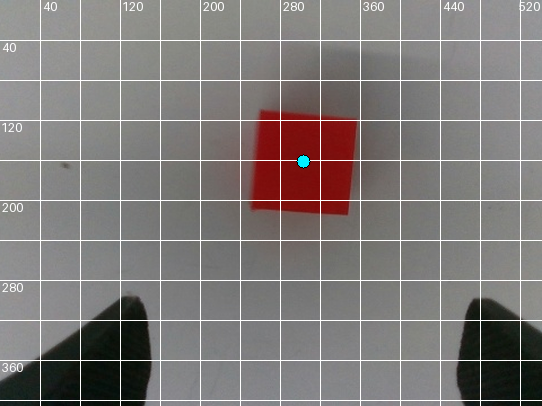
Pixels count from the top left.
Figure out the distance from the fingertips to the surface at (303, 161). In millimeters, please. about 142 mm
